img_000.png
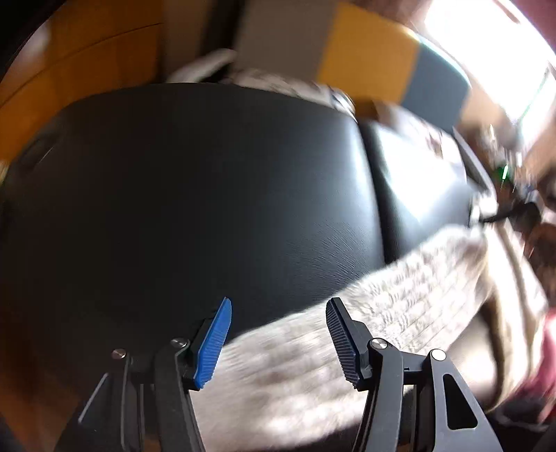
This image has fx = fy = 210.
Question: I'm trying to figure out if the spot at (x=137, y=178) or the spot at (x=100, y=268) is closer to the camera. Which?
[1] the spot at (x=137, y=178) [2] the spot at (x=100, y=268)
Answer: 2

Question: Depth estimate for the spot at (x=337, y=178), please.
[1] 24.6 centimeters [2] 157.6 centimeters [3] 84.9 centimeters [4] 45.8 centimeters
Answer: 1

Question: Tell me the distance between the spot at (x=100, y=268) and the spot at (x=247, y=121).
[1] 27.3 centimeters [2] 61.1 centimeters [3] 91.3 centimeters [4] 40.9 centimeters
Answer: 1

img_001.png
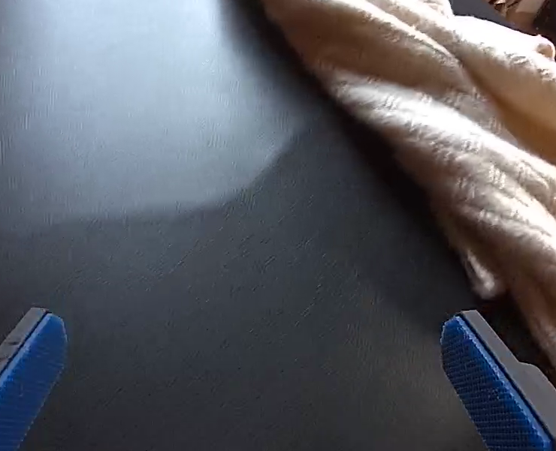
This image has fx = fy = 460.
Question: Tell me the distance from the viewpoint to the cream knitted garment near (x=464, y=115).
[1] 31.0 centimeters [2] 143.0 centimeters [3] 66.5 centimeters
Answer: 1

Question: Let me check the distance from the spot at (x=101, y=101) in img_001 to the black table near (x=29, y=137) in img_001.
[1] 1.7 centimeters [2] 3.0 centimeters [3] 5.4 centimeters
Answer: 3

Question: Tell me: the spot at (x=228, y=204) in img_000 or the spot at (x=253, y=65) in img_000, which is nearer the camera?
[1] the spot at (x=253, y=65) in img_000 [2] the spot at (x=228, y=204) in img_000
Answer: 2

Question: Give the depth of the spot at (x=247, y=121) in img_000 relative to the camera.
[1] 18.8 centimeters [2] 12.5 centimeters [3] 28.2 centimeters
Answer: 3

